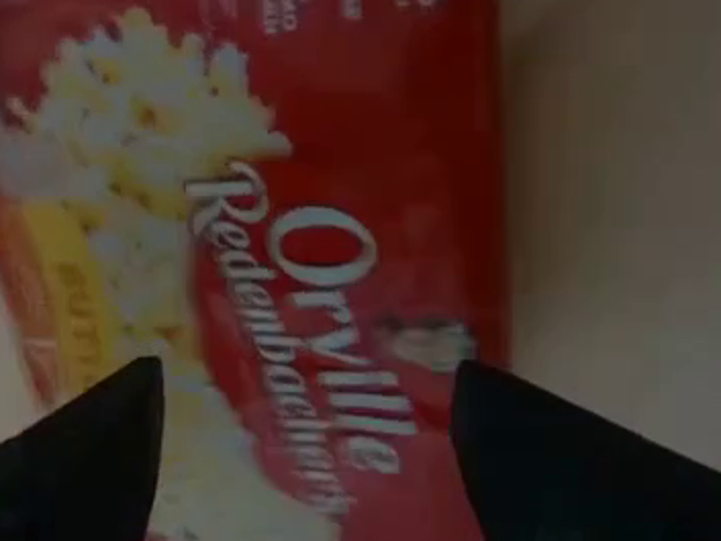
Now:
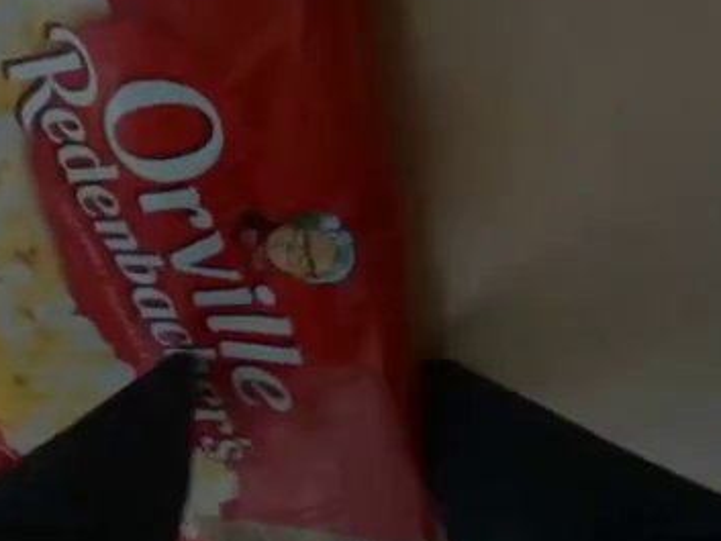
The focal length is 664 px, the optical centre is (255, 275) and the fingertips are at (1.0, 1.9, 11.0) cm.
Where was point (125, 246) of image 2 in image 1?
[267, 330]
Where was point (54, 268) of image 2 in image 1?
[193, 345]
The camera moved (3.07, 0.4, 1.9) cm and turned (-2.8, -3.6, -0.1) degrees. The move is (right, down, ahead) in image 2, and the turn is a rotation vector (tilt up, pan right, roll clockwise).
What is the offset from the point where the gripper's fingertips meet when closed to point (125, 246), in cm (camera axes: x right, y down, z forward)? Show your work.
In image 1: (267, 330)
Lens distortion: small
Without the rotation = (267, 330) rotated by (2.8, 3.6, 0.1) degrees = (309, 298)
Parallax in x = 309 − 125 = 184 px
Pixels from centre = 309 − 255 = 54 px
Depth = (focal length × move right − pixels from centre × move ahead) ÷ parallax = (664 × 3.07 − 54 × 1.9) ÷ 184 = (2038.48 − 102.6) ÷ 184 = 1935.88 ÷ 184 = 10.5 cm
Right of the camera = (x − centre x) × depth ÷ focal length = (125 − 255) × 10.5 ÷ 664 = -2.1 cm
Down from the camera = (y − centre y) × depth ÷ focal length = (246 − 275) × 10.5 ÷ 664 = -0.5 cm
Offset = (right, down, depth) − fingertips = (-2.1, -0.5, 10.5) − (1.0, 1.9, 11.0) = (-3.1, -2.4, -0.5) cm
Between the fingers? no
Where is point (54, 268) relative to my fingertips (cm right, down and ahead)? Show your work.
In image 1: (193, 345)
Lens distortion: small
Without the rotation = (193, 345) rotated by (2.8, 3.6, 0.1) degrees = (235, 312)
Parallax in x = 235 − 54 = 181 px
Pixels from centre = 235 − 255 = -20 px
Depth = (focal length × move right − pixels from centre × move ahead) ÷ parallax = (664 × 3.07 − (-20) × 1.9) ÷ 181 = (2038.48 − (-38)) ÷ 181 = 2076.48 ÷ 181 = 11.5 cm
Right of the camera = (x − centre x) × depth ÷ focal length = (54 − 255) × 11.5 ÷ 664 = -3.5 cm
Down from the camera = (y − centre y) × depth ÷ focal length = (268 − 275) × 11.5 ÷ 664 = -0.1 cm
Offset = (right, down, depth) − fingertips = (-3.5, -0.1, 11.5) − (1.0, 1.9, 11.0) = (-4.5, -2.0, 0.5) cm
Between the fingers? maybe
